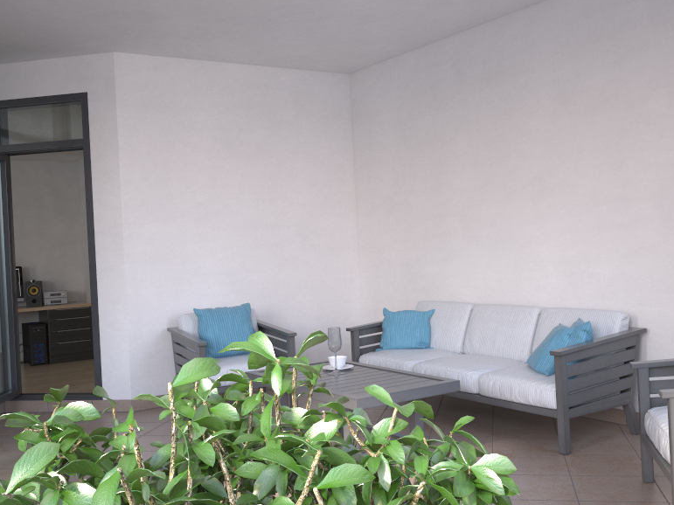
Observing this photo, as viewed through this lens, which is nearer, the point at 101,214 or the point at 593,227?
the point at 593,227

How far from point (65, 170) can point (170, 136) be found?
4.86 m

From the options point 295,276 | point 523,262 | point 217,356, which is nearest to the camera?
point 523,262

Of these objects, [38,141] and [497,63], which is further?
[38,141]

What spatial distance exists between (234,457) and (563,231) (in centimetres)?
470

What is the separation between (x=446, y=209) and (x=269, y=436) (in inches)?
223

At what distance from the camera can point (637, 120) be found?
486 centimetres

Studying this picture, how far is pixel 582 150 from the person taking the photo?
17.1 ft

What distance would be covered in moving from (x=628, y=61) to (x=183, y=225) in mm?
3655

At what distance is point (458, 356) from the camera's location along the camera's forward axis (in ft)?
18.4

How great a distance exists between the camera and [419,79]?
660 cm

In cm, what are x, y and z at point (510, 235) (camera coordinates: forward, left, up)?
(580, -130, 13)

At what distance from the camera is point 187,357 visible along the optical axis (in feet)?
19.6

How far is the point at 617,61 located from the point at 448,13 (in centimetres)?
129

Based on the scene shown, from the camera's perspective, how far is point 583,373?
15.5ft

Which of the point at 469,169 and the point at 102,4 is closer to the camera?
the point at 102,4

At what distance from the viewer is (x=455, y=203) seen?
6.29m

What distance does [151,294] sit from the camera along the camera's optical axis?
20.8ft

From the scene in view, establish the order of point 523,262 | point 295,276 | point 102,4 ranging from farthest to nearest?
1. point 295,276
2. point 523,262
3. point 102,4

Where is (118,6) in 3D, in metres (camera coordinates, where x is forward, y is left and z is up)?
(5.08, 1.44, 1.62)

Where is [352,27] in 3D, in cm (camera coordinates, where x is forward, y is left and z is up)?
(585, -12, 170)

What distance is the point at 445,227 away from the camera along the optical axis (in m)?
6.41

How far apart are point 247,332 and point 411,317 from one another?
4.33ft
